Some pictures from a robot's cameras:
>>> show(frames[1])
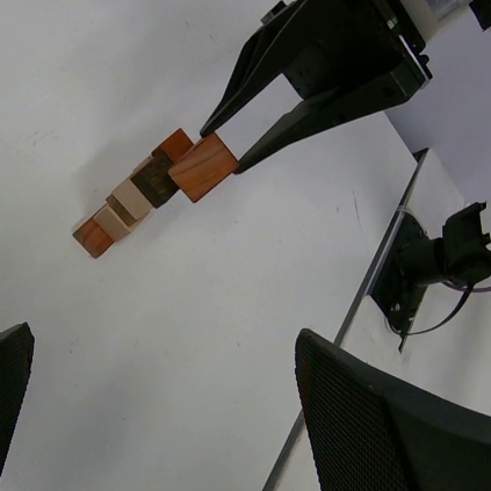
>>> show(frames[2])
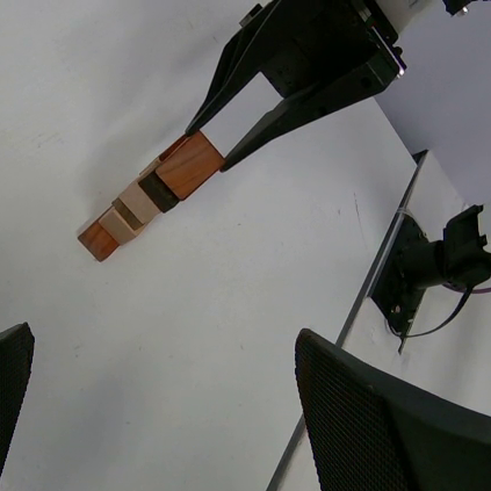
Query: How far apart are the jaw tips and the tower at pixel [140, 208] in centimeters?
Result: 21.4 cm
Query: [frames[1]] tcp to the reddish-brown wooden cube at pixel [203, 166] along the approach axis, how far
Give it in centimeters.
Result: 17.6 cm
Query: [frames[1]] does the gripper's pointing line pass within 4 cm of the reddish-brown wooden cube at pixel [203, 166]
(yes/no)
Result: No
